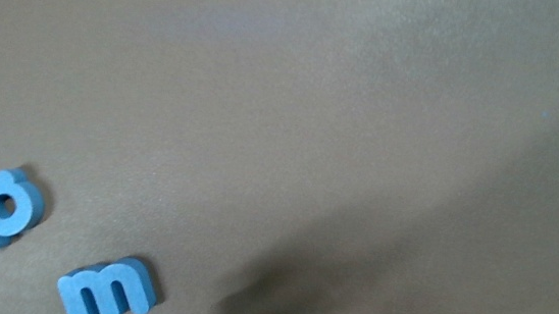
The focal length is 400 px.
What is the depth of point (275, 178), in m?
0.159
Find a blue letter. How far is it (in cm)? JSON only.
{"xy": [95, 291], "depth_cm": 16.3}
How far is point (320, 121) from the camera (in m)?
0.154
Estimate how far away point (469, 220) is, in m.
0.156
